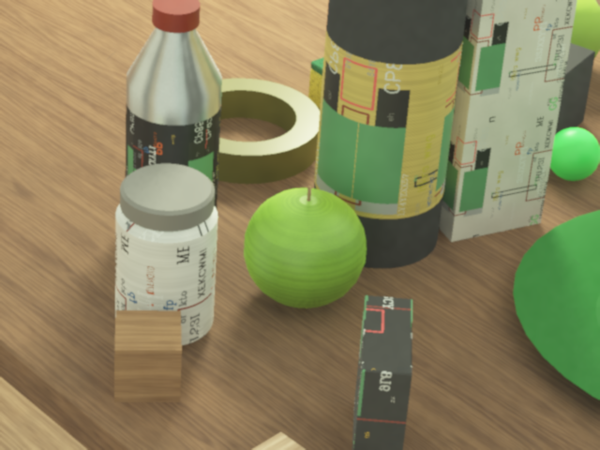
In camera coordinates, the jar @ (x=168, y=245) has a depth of forty-one inches.
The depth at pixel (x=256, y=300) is forty-five inches.
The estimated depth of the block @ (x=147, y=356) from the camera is forty-one inches.
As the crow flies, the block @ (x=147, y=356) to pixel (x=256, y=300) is five inches.
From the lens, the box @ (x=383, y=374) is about thirty-eight inches away.
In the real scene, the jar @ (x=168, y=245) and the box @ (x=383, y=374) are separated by seven inches, point to point.
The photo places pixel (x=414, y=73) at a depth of forty-three inches.
